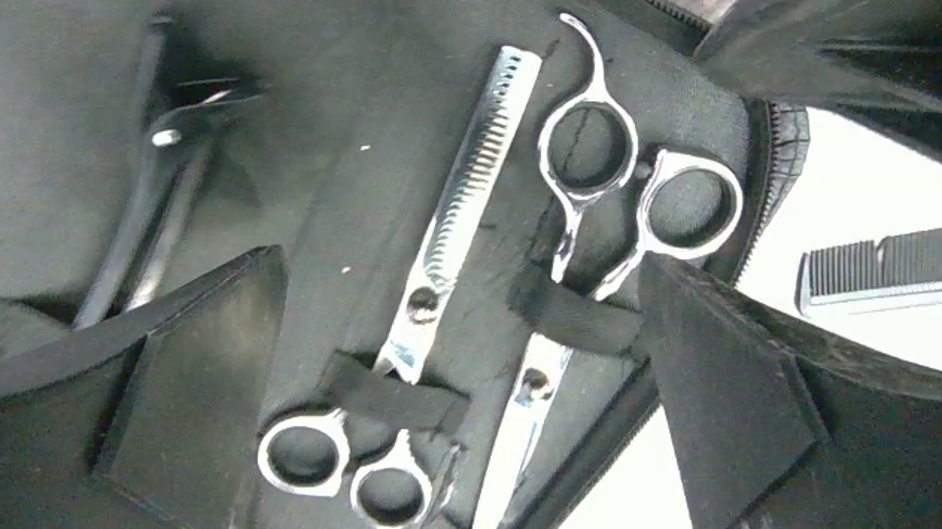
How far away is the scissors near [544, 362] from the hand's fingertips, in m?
0.048 m

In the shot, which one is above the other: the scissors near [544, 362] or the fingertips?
the fingertips

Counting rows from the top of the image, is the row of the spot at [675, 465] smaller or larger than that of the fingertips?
larger

